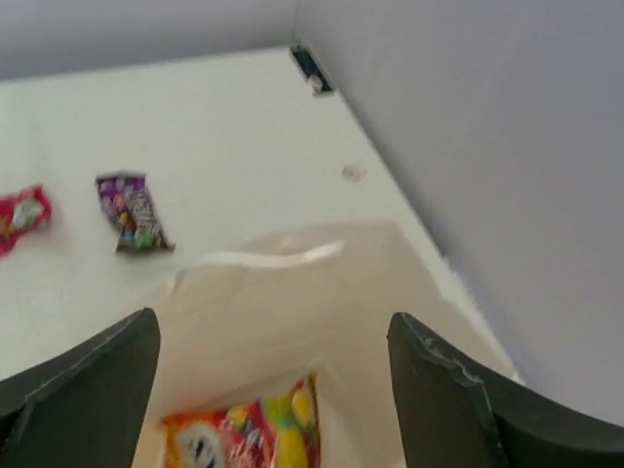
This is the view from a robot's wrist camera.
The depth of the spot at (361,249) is 34.3 cm.
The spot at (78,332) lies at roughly 52.8 cm from the camera.
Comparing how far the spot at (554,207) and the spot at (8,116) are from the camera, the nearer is the spot at (554,207).
